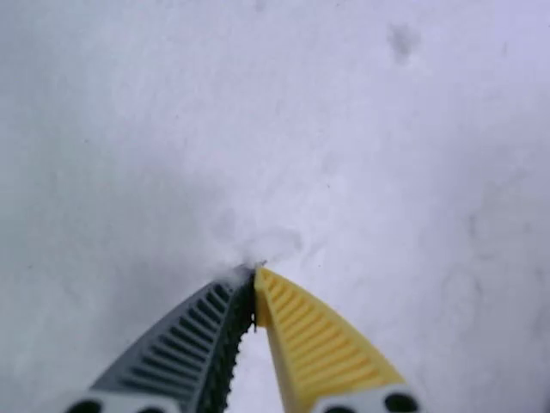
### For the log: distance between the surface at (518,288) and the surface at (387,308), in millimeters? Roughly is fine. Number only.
60

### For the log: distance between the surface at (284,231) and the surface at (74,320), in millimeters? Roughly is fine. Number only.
90

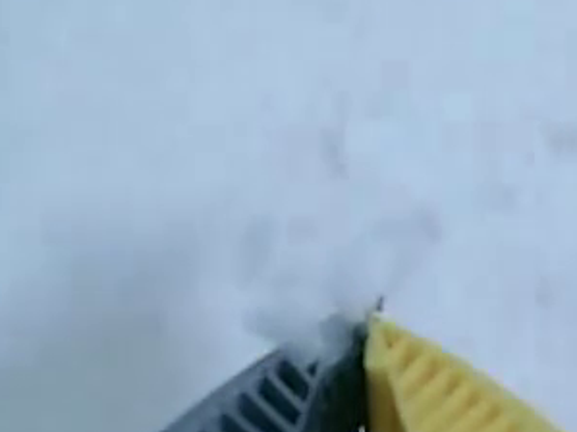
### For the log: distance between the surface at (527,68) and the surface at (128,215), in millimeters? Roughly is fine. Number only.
92

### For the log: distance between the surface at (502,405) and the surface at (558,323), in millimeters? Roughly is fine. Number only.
73

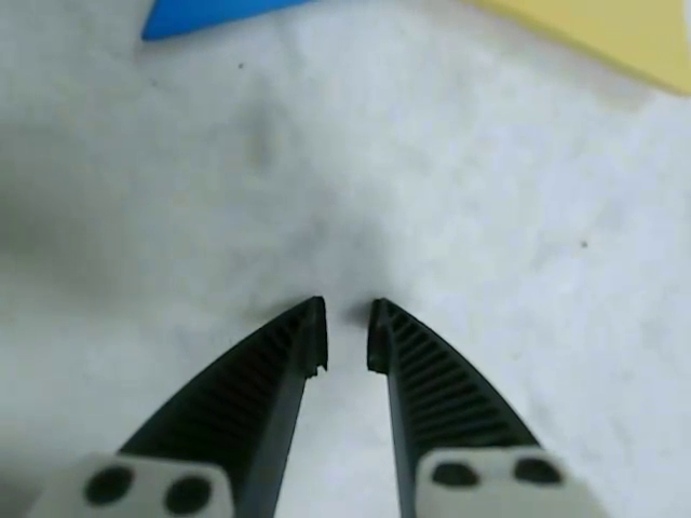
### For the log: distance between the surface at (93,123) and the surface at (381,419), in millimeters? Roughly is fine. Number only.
101

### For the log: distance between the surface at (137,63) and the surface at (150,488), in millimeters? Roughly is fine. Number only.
83

